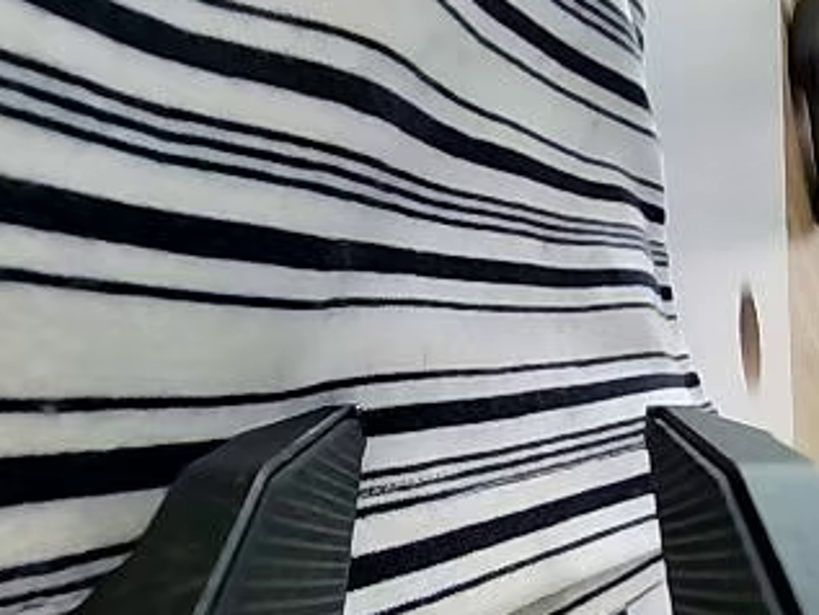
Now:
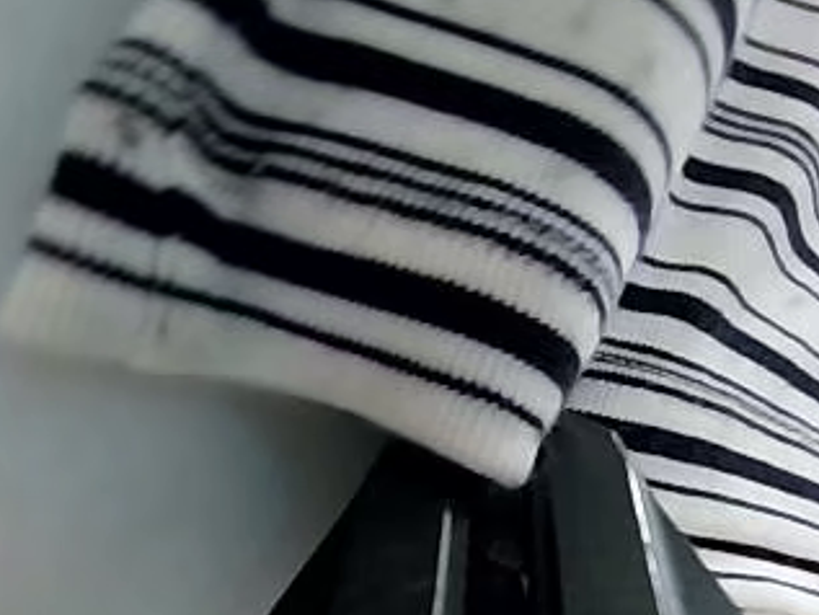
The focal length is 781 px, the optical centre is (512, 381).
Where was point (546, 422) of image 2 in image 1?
moved
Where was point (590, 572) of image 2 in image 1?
moved
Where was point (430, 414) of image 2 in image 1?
moved
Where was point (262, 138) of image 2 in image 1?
moved
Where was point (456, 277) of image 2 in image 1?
moved
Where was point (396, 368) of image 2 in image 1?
moved
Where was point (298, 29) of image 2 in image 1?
out of view
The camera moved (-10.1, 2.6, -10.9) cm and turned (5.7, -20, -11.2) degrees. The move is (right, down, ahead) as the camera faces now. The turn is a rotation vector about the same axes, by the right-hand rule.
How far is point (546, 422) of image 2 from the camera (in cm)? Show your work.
Match in image 1: it moved, so can't triangulate
Depth by eye ≈ 7.1 cm
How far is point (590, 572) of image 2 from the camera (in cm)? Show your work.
Match in image 1: it moved, so can't triangulate
Depth by eye ≈ 6.2 cm
